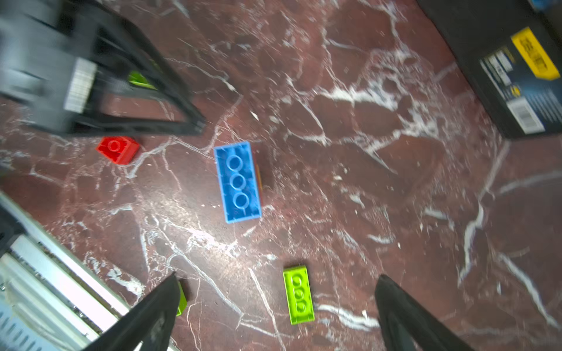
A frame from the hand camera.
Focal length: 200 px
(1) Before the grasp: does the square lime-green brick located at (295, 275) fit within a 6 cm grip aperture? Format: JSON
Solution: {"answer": true}
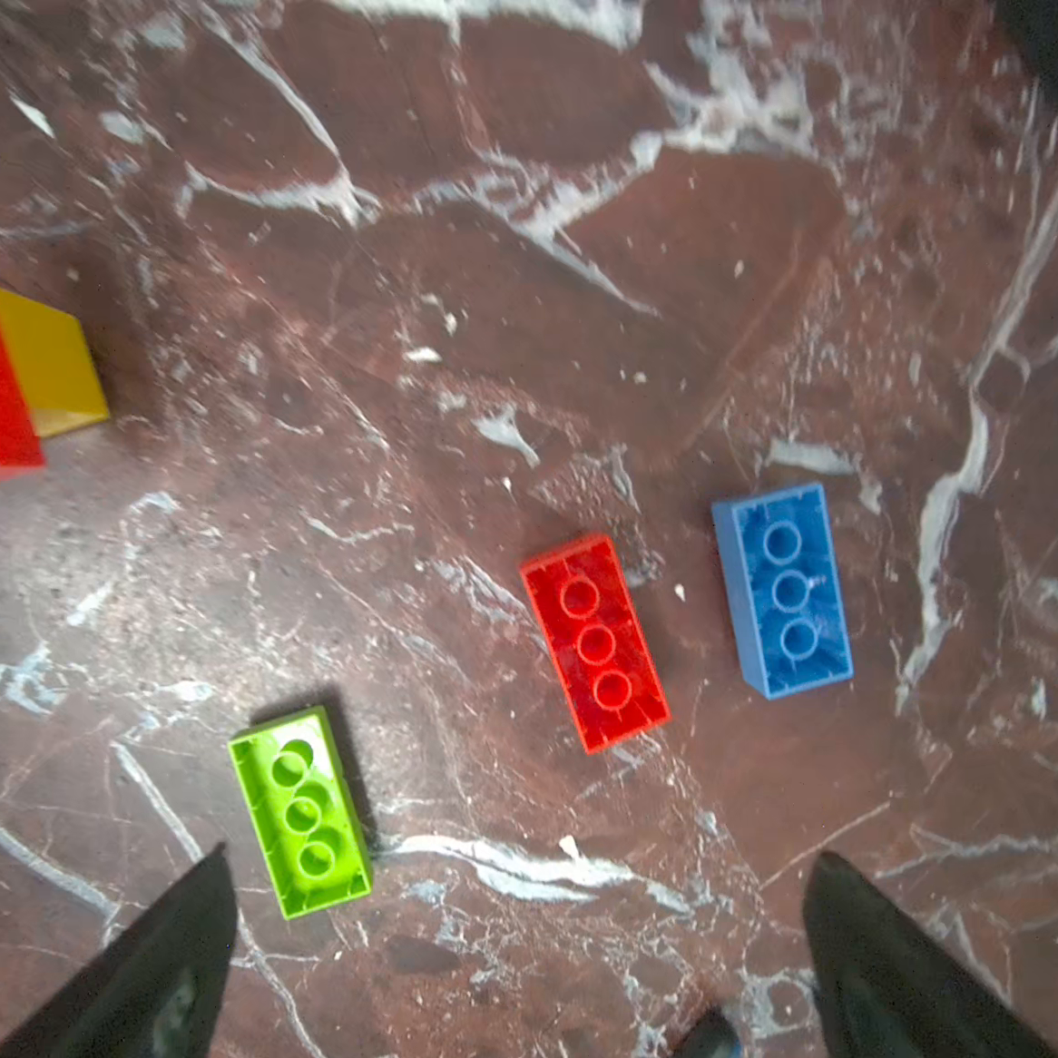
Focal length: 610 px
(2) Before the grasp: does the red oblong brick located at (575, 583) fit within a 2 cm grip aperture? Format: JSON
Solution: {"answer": false}
